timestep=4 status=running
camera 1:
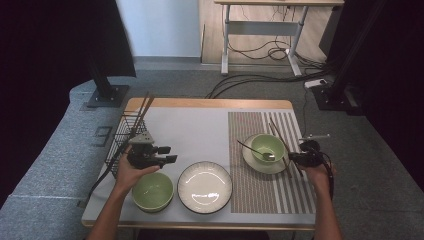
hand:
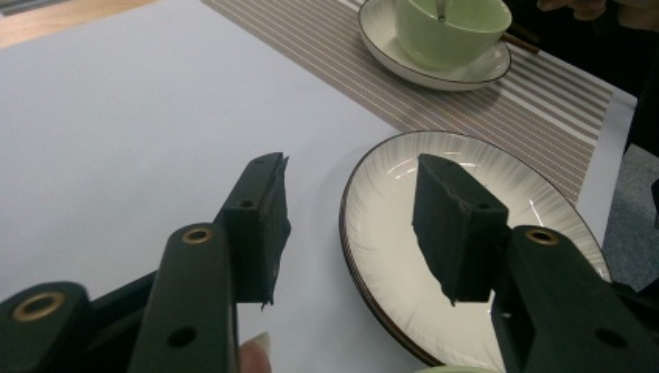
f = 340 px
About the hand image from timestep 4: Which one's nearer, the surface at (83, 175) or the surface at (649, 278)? surface at (83, 175)
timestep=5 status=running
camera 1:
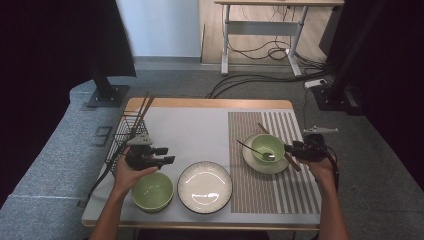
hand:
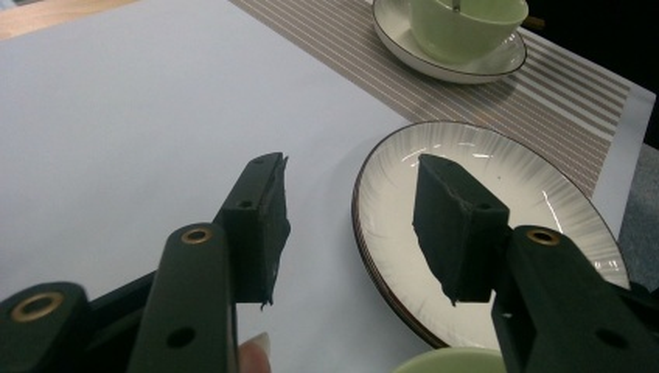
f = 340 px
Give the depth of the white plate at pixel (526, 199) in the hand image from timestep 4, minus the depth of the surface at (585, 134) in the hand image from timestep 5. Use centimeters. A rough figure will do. -9
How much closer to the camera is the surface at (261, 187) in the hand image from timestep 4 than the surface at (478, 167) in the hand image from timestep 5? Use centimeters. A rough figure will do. 19
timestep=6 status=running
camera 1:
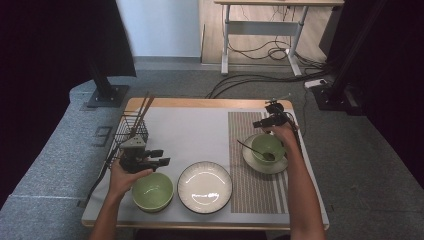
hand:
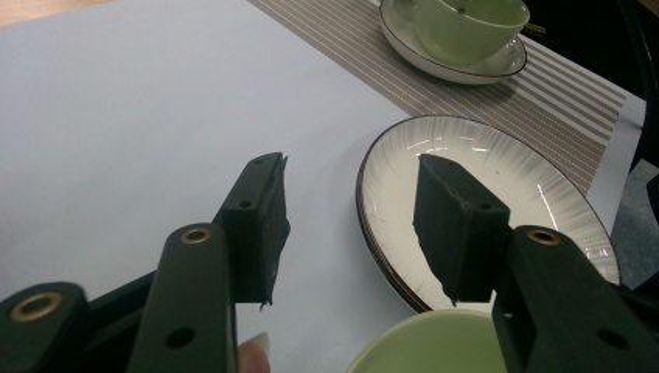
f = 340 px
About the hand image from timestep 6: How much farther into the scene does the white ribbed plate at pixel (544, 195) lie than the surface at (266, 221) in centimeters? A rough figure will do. 19
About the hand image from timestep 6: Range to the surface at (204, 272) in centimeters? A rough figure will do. 6
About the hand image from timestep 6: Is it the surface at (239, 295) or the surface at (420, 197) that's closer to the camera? surface at (239, 295)
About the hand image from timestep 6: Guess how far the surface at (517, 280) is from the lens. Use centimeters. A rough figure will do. 7
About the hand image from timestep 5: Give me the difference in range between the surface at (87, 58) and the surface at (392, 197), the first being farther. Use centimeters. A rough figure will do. 5
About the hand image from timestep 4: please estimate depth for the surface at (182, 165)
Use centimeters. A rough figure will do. 25
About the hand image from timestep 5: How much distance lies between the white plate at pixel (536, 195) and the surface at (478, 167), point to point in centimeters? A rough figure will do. 5
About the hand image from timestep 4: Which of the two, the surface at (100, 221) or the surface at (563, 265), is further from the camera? surface at (100, 221)
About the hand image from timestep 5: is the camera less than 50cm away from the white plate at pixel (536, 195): yes
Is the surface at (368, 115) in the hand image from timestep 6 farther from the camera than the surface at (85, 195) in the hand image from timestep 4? yes
